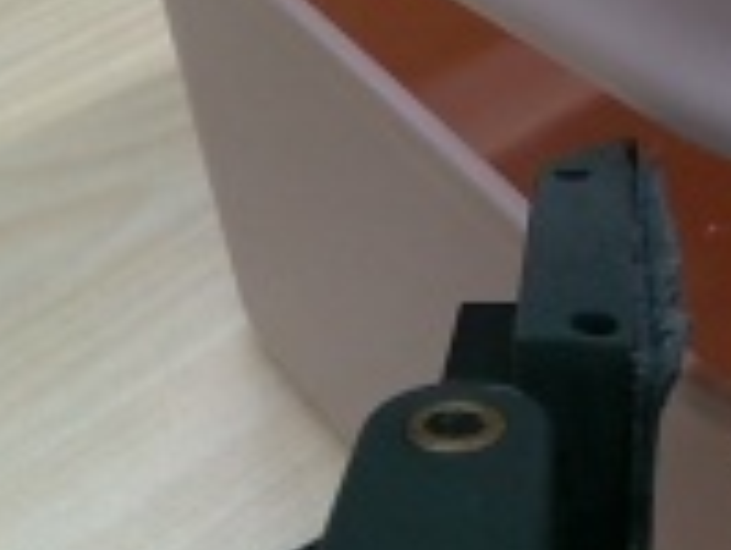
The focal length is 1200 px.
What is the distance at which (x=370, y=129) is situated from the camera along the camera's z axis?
152mm

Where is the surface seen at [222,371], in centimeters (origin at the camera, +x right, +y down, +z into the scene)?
(-2.9, 2.0, 27.4)

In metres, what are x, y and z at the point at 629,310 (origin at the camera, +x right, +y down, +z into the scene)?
(0.018, 0.002, 0.079)

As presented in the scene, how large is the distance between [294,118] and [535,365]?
0.349ft

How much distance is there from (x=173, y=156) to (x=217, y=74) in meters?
0.120

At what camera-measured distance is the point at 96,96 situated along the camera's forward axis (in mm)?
330

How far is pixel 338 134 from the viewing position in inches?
6.57

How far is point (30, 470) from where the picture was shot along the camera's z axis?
0.263 m

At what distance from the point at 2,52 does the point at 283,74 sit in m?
0.194

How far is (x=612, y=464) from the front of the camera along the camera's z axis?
77mm

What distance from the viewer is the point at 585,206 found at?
0.093 meters

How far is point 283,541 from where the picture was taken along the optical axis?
0.247 metres

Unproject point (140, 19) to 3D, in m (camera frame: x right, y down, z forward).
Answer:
(-0.061, -0.072, 0.350)

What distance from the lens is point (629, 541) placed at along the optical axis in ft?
0.257

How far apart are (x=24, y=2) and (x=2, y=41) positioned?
0.016 metres

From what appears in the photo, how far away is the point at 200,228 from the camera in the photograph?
299mm
